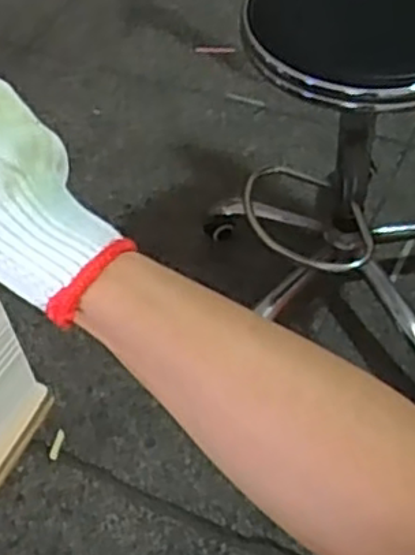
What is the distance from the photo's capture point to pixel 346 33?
1.289m

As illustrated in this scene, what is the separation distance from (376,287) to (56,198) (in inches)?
44.43

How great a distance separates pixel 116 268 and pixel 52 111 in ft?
5.183

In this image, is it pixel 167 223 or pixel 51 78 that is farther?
pixel 51 78

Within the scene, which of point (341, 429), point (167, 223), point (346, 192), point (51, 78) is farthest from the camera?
point (51, 78)

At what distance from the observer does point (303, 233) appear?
4.974ft

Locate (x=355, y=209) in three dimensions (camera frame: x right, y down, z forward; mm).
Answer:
(250, -114, 1358)

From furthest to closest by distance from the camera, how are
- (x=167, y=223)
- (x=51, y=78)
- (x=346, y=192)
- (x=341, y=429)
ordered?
(x=51, y=78), (x=167, y=223), (x=346, y=192), (x=341, y=429)

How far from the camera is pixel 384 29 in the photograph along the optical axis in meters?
1.237

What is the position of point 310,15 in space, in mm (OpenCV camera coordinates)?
(170, -432, 1328)

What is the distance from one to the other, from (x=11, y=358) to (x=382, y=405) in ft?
0.849

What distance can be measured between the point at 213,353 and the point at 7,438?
0.806ft

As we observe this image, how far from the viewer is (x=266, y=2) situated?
1.370 metres

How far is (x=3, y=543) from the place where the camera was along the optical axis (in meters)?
1.303

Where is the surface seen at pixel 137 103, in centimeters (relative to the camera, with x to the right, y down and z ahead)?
(-16.9, -42.0, 193.9)

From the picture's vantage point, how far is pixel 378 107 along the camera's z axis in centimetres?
111.5

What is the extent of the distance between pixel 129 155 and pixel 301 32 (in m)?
0.604

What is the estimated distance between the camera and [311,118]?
71.82 inches

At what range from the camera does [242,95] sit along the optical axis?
6.322ft

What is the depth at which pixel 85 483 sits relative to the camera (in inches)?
53.80

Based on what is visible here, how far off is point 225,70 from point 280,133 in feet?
0.801

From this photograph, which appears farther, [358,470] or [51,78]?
[51,78]
